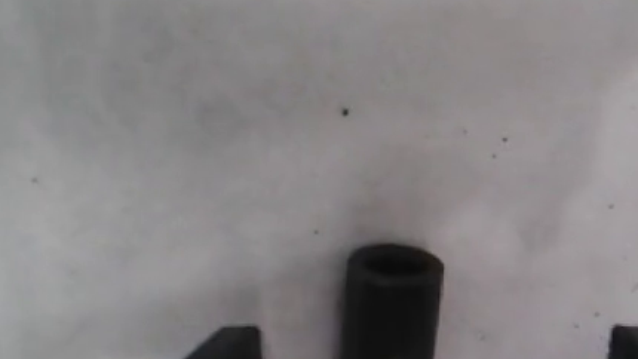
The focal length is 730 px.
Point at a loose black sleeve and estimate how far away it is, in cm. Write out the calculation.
Pixel: (390, 347)
Endpoints: (337, 340), (433, 351)
Size in the image = √((433 − 337)² + (351 − 340)²) = 97 px
Real size ≈ 1.8 cm
Distance from the camera = focal length × real size ÷ size in the image = 730 × 1.8 ÷ 97 = 13.5 cm
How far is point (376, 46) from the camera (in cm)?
12.8
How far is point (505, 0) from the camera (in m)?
0.14
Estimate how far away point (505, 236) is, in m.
0.15
